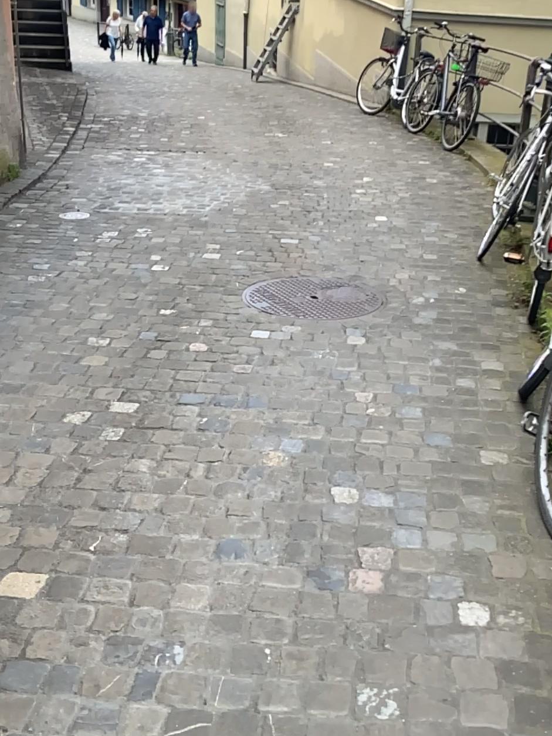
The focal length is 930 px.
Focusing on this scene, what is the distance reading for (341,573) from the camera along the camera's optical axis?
97.1 inches

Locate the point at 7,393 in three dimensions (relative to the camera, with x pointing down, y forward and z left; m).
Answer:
(0.09, 3.45, 0.97)

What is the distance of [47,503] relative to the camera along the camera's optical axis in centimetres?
275

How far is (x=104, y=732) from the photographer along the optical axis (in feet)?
6.40

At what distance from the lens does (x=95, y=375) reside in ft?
11.8

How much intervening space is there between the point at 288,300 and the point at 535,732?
283 centimetres

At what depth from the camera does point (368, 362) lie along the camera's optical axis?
381 centimetres

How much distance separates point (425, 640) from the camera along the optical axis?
2215 millimetres

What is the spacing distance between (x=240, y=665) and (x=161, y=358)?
1.83 metres

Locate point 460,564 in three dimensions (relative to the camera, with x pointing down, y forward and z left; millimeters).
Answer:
(522, 2497, -492)

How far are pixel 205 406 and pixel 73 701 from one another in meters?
1.47

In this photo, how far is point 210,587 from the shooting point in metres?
2.41

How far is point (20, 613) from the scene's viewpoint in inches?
90.3

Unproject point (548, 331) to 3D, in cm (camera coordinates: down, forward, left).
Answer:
(-16, 396, -117)

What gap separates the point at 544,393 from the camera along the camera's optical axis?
287 cm

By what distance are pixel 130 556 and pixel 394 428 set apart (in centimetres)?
112
